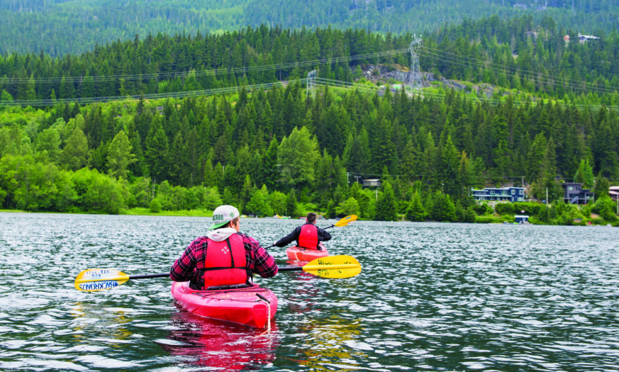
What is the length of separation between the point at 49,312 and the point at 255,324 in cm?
690

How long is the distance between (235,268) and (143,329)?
294 cm

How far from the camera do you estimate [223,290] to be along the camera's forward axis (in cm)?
1764

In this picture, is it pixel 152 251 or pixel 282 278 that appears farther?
pixel 152 251

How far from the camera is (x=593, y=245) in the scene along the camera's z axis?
69.8 metres

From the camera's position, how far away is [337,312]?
2116 cm

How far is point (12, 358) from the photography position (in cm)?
1371

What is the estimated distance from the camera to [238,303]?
663 inches

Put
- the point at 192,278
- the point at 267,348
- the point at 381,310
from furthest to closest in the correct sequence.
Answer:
the point at 381,310, the point at 192,278, the point at 267,348

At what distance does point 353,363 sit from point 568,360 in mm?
5336

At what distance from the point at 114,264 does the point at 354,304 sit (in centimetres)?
1494

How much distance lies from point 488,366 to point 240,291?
6.59 meters

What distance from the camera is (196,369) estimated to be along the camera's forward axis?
13262 mm

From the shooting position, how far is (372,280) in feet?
98.7

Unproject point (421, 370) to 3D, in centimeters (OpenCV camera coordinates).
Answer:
(237, 393, 1396)

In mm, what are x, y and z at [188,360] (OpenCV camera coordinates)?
(-2653, 3809, 14027)

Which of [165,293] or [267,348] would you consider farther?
[165,293]

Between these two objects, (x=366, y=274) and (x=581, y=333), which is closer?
(x=581, y=333)

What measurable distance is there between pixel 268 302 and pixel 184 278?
2729mm

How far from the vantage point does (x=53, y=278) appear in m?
26.9

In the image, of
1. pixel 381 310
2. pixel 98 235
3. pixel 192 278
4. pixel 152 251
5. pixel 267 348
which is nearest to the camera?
pixel 267 348

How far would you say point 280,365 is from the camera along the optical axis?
13796 millimetres

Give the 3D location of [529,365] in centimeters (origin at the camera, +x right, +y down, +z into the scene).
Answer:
(494, 405, 1495)
